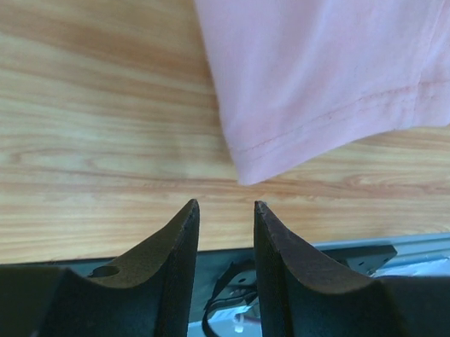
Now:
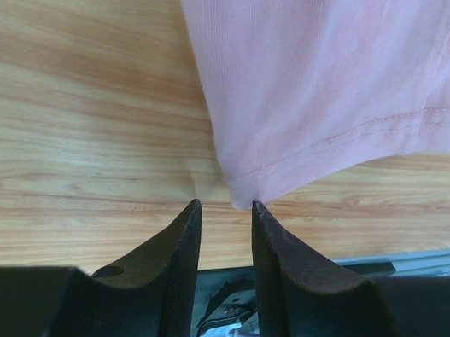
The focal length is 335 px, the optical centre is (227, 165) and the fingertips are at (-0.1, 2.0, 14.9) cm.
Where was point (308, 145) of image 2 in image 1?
[309, 120]
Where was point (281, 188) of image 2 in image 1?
[284, 164]
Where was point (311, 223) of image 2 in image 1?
[313, 203]
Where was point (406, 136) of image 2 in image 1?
[402, 111]
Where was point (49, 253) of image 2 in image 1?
[64, 230]
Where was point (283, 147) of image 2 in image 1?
[284, 121]
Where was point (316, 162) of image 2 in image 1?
[317, 138]
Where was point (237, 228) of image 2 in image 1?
[242, 207]
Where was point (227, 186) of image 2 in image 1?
[232, 161]
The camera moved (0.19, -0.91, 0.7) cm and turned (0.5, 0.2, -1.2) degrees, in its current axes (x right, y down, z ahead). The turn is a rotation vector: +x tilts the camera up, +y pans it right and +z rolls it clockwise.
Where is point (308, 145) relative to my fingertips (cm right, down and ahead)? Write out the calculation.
Match in image 1: (309, 120)
Lens distortion: small
Without the rotation = (309, 120) rotated by (-0.5, -0.2, 1.2) degrees = (309, 125)
Parallax in y = 125 - 145 = -20 px
Pixels from centre = 125 - 165 = -40 px
Depth = (focal length * move down - pixels from centre * move ahead) / parallax = (335 * (-0.91) - (-40) * 0.7) / (-20) = (-304.85 - (-28)) / (-20) = -276.85 / (-20) = 13.8 cm
Right of the camera = (x - centre x) * depth / focal length = (308 - 227) * 13.8 / 335 = 3.3 cm
Down from the camera = (y - centre y) * depth / focal length = (145 - 165) * 13.8 / 335 = -0.8 cm
From the fingertips = (right, down, depth) - fingertips = (3.3, -0.8, 13.8) - (-0.1, 2.0, 14.9) = (3.4, -2.8, -1.1) cm
Between the fingers? no
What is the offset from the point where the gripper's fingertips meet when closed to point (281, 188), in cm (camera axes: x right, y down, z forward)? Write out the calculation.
Match in image 1: (284, 164)
Lens distortion: small
Without the rotation = (284, 164) rotated by (-0.5, -0.2, 1.2) degrees = (283, 168)
Parallax in y = 168 - 188 = -20 px
Pixels from centre = 168 - 165 = 3 px
Depth = (focal length * move down - pixels from centre * move ahead) / parallax = (335 * (-0.91) - 3 * 0.7) / (-20) = (-304.85 - 2.1) / (-20) = -306.95 / (-20) = 15.3 cm
Right of the camera = (x - centre x) * depth / focal length = (281 - 227) * 15.3 / 335 = 2.5 cm
Down from the camera = (y - centre y) * depth / focal length = (188 - 165) * 15.3 / 335 = 1.1 cm
From the fingertips = (right, down, depth) - fingertips = (2.5, 1.1, 15.3) - (-0.1, 2.0, 14.9) = (2.6, -0.9, 0.4) cm
Between the fingers? maybe
